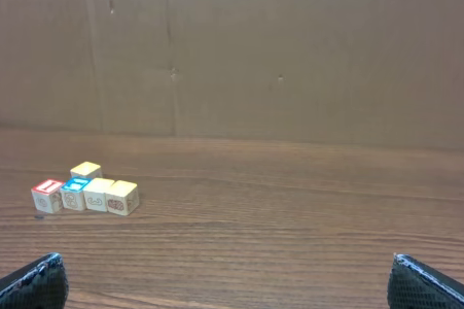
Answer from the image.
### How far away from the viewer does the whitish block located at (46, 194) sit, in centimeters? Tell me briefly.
Depth: 41.1 cm.

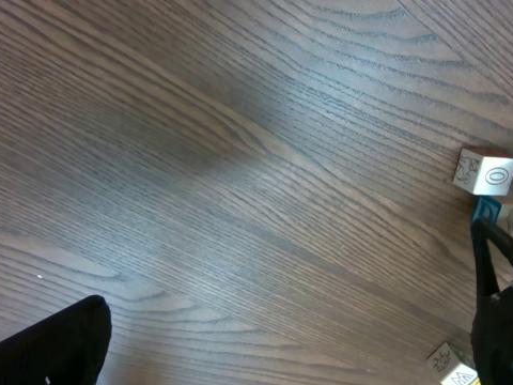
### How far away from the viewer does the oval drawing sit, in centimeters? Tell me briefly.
Depth: 26.4 cm.

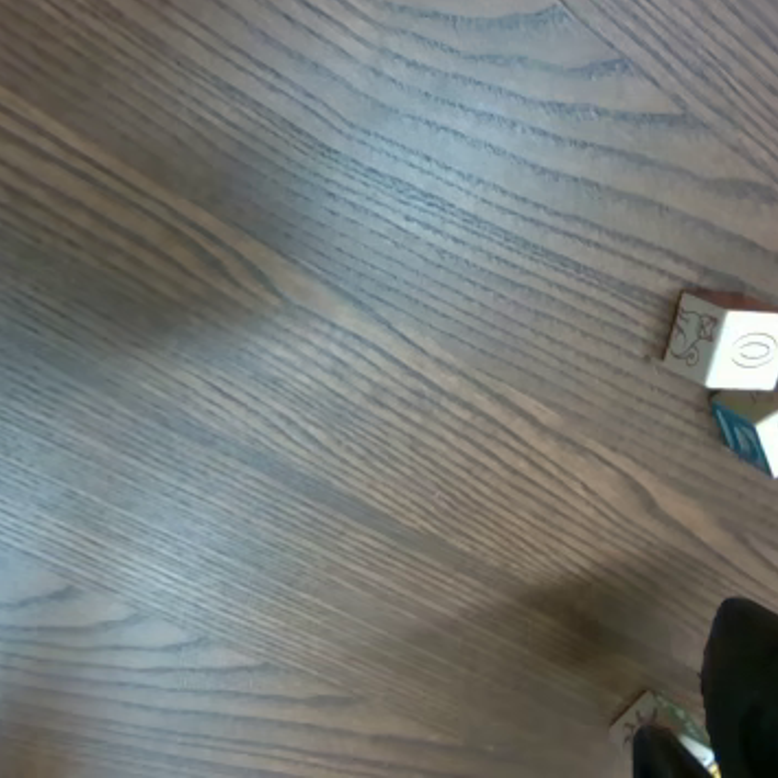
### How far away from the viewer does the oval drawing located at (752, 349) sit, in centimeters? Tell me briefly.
Depth: 26.3 cm.

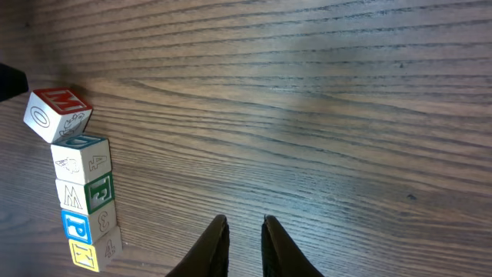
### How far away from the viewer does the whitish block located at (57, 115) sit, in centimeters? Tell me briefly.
Depth: 18.4 cm.

